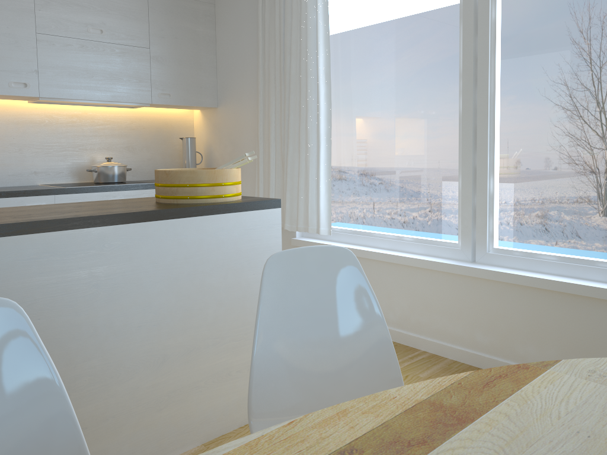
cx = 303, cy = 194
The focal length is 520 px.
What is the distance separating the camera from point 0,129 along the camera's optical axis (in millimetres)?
3666

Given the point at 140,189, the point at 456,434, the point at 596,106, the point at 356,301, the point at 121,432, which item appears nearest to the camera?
the point at 456,434

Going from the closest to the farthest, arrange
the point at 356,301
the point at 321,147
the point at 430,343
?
1. the point at 356,301
2. the point at 430,343
3. the point at 321,147

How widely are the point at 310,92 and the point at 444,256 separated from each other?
4.49ft

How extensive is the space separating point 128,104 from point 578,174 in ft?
9.93

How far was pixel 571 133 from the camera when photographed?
2.47 meters

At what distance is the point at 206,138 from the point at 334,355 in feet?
11.4

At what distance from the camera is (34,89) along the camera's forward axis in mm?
3449

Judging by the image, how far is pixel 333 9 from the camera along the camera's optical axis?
352 cm

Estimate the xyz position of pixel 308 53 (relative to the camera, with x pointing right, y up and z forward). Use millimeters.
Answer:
(33, 929, 3461)

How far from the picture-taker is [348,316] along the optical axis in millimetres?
1389

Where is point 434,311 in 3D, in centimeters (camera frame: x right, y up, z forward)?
(74, -67, 298)

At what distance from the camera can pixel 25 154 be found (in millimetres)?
3786

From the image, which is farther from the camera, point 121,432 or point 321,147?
point 321,147

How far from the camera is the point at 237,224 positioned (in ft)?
7.07

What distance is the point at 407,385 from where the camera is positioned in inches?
36.9

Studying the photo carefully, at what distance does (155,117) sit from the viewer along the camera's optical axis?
14.6 ft

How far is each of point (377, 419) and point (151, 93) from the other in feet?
11.9

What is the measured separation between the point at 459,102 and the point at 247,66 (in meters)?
1.85

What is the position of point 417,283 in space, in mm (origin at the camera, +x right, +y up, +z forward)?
(663, -517, 3046)

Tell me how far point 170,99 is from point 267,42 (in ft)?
3.01

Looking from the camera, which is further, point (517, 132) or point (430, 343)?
point (430, 343)

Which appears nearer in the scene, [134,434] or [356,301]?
[356,301]
